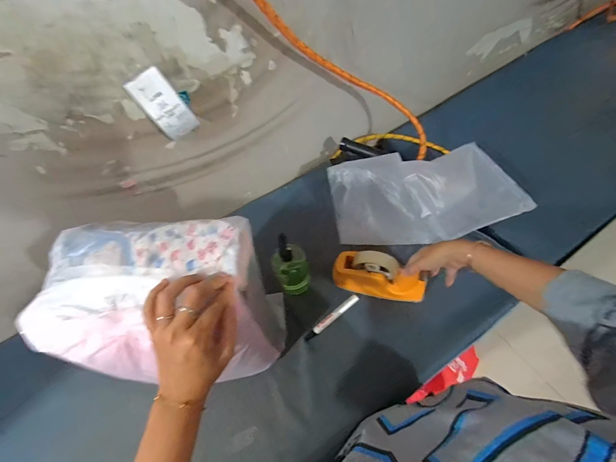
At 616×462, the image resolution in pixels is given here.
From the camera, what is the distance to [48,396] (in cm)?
76.4

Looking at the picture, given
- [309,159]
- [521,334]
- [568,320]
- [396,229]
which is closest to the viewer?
[568,320]

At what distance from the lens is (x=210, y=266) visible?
332 millimetres

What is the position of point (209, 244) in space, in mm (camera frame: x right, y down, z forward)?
(-116, 15, 341)

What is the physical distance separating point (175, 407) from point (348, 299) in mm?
435

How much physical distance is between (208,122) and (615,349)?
67.8cm

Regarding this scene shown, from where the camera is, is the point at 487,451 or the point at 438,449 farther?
the point at 438,449

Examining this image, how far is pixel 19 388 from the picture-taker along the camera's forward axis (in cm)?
72.9

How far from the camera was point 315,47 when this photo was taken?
59.6 centimetres

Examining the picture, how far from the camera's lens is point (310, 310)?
65.5cm

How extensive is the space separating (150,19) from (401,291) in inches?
25.17

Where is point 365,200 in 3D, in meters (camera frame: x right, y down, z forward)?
(0.146, -0.077, 0.736)

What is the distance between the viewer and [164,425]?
0.911 ft

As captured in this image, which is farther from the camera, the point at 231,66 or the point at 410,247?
the point at 410,247

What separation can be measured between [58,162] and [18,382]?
64.5 centimetres

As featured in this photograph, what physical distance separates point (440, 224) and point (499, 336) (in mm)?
991

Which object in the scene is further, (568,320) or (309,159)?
(309,159)

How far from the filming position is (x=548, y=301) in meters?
0.371

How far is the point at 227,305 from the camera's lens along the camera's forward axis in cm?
32.2

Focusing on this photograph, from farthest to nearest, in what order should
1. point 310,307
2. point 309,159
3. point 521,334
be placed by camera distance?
1. point 521,334
2. point 309,159
3. point 310,307

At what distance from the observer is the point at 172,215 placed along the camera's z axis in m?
0.696

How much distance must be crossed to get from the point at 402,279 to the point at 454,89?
2.468ft

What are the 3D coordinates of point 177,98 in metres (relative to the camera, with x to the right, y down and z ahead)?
(-0.220, -0.224, 0.489)
